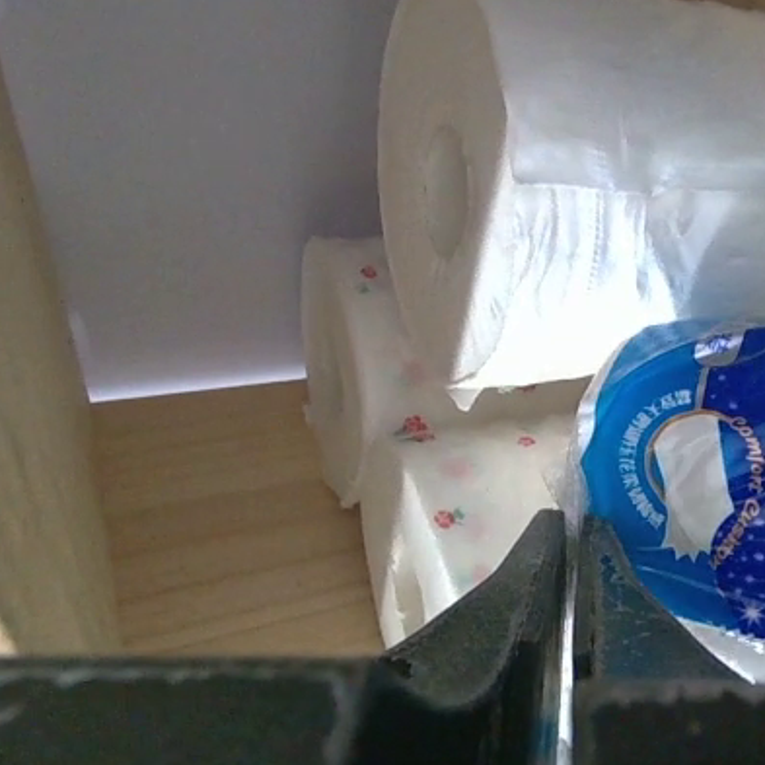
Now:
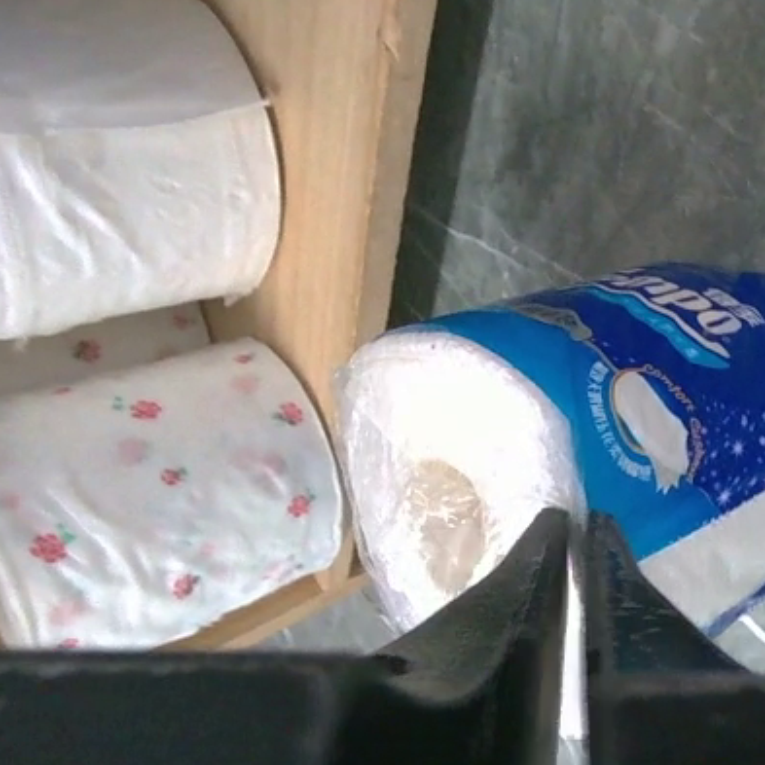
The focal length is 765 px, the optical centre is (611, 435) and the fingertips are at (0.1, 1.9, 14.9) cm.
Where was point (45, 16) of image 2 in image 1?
[670, 49]
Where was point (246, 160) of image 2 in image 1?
out of view
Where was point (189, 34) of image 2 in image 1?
out of view
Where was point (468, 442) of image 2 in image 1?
out of view
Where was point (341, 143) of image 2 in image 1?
out of view
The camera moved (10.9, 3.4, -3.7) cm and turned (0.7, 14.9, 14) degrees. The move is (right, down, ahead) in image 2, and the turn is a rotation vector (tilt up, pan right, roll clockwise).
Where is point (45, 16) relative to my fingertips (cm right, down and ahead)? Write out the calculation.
In image 1: (670, 49)
Lens distortion: small
Corrected for the turn = (670, 49) rotated by (-0.7, -14.9, -14) degrees = (374, 71)
Shift in x = 374 − 45 = 329 px
Pixels from centre = 374 − 611 = -237 px
Depth = (focal length × move right − pixels from centre × move ahead) ÷ shift = (765 × 10.9 − (-237) × (-3.7)) ÷ 329 = (8338.5 − 876.9) ÷ 329 = 7461.6 ÷ 329 = 22.7 cm
Right of the camera ≈ -17.0 cm
Down from the camera ≈ -12.6 cm
Offset = (right, down, depth) − fingertips = (-17.0, -12.6, 22.7) − (0.1, 1.9, 14.9) = (-17.1, -14.5, 7.8) cm
Would closing now pinch that exact spot? no
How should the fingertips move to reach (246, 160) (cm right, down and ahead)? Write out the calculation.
In image 1: out of view, so can't triangulate
Depth ≈ 25.4 cm
Right of the camera ≈ -12.3 cm
Down from the camera ≈ -9.2 cm
Offset = (right, down, depth) − fingertips = (-12.3, -9.2, 25.4) − (0.1, 1.9, 14.9) = (-12.4, -11.1, 10.5) cm
Would closing now pinch that exact spot? no
